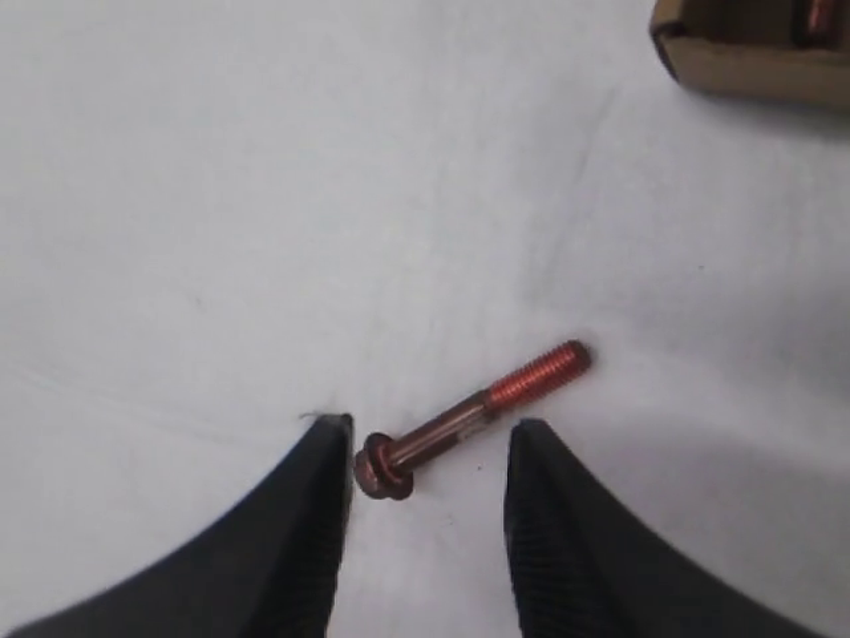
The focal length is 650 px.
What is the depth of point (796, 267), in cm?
15.2
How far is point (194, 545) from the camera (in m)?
0.075
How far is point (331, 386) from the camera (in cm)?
20.9
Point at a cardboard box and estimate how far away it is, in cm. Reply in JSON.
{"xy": [731, 47], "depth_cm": 11.9}
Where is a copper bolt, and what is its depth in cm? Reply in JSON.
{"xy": [385, 464], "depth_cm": 18.6}
